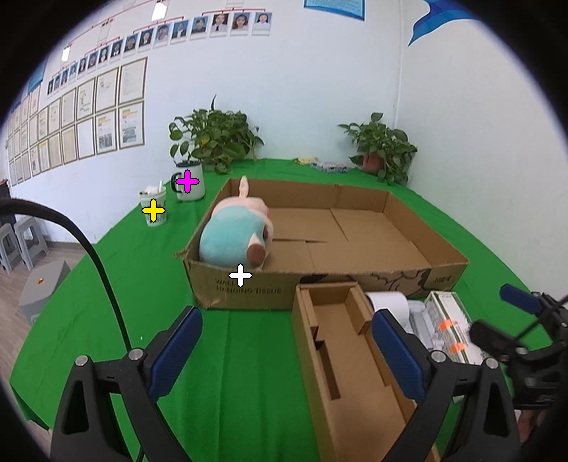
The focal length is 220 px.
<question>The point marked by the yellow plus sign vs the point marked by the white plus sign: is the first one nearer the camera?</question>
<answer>No.</answer>
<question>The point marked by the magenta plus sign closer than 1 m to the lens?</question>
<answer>Yes.</answer>
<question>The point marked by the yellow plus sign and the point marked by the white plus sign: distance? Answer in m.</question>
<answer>0.333</answer>
